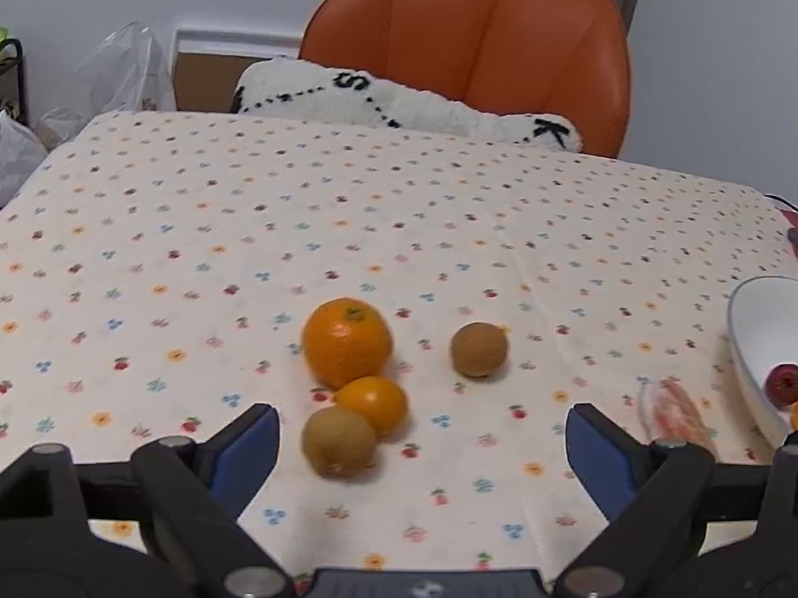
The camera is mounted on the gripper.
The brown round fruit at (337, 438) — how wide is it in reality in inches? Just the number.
1.0

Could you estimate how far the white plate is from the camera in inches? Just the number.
13.1

